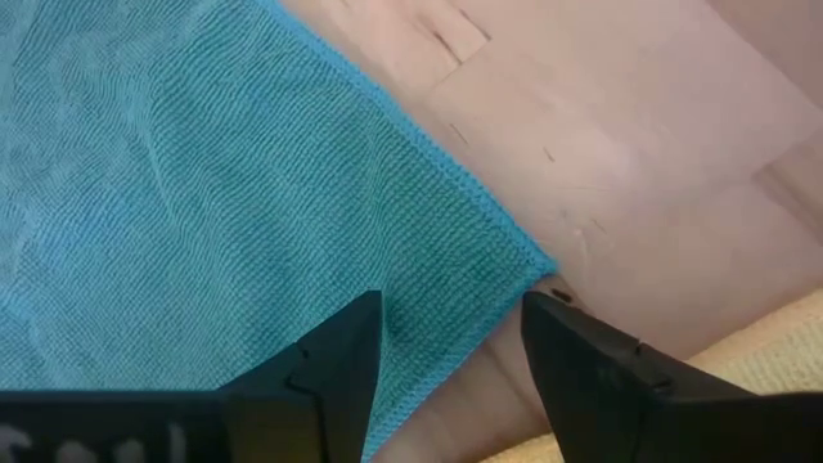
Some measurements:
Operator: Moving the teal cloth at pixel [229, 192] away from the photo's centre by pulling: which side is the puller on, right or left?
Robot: Left.
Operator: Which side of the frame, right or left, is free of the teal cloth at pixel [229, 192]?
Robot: Right.
